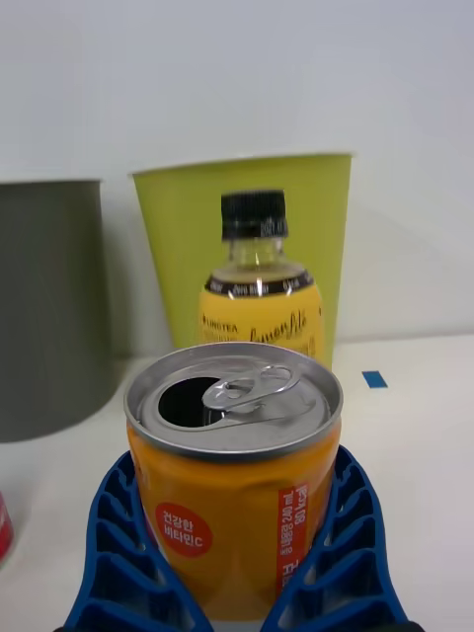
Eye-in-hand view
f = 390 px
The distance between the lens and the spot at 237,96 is 0.414 m.
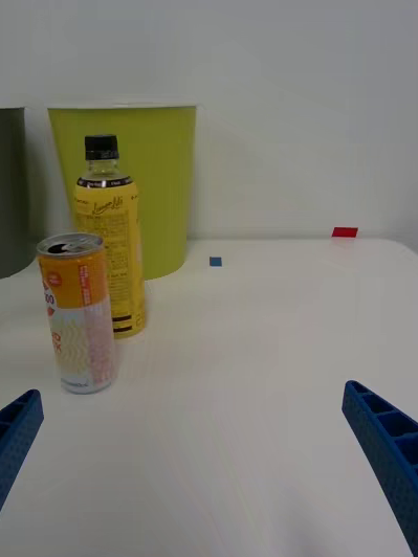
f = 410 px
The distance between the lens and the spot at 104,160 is 0.377 m.
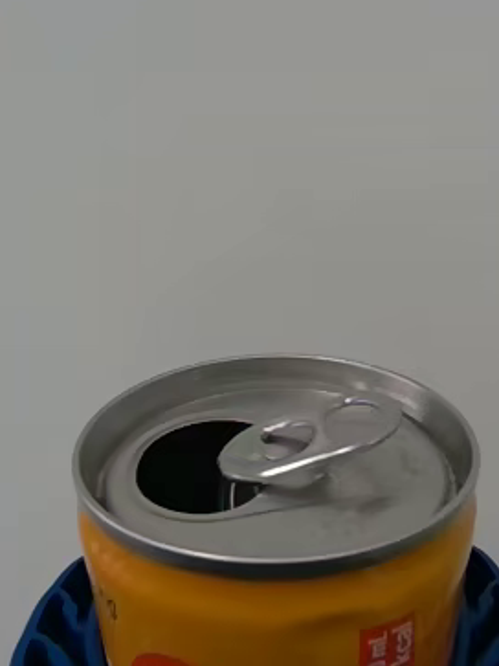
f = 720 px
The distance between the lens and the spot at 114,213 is 0.249 m.
